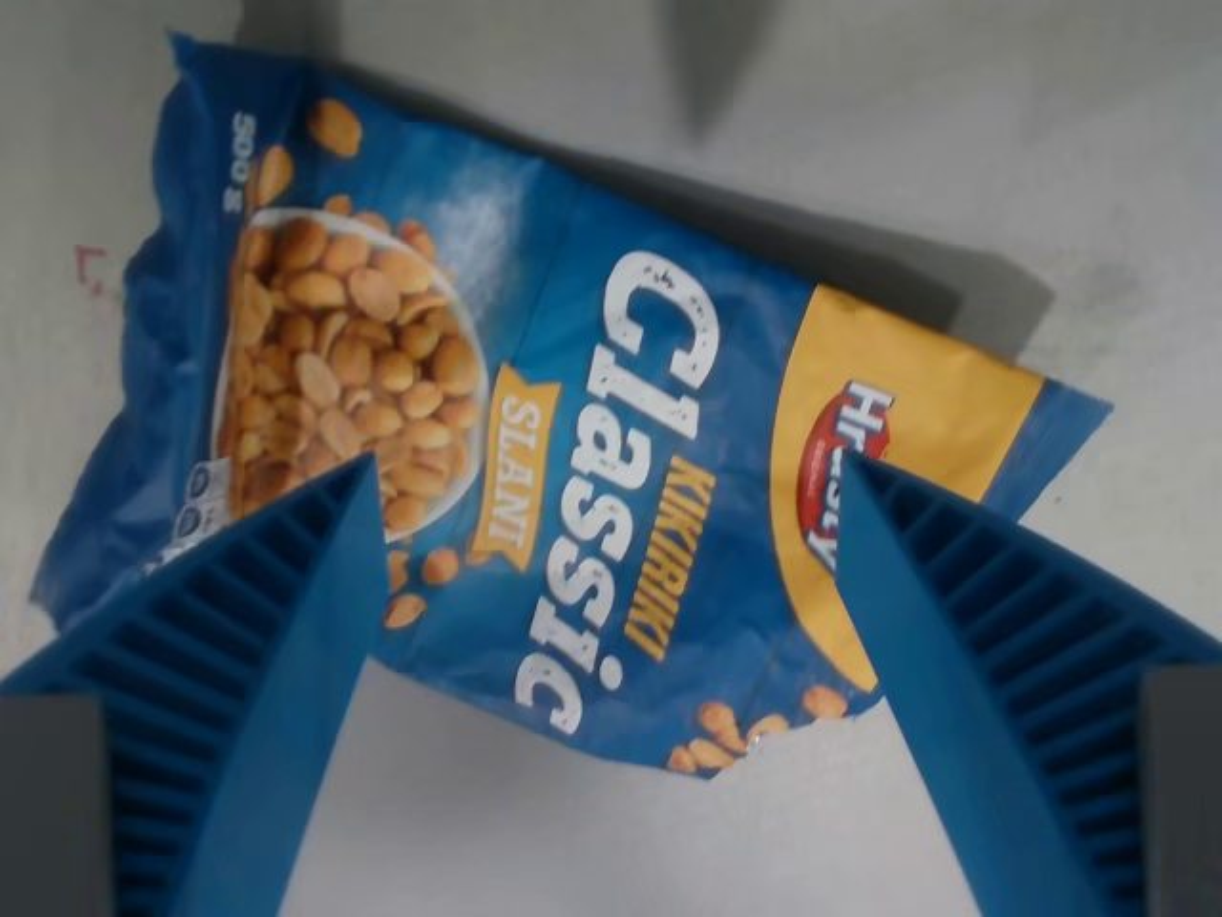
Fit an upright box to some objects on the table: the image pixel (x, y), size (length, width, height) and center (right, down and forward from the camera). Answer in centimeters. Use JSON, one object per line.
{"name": "blue peanut bag", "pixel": [610, 438], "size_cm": [20.6, 13.8, 4.3], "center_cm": [-1.4, 0.6, 28.0]}

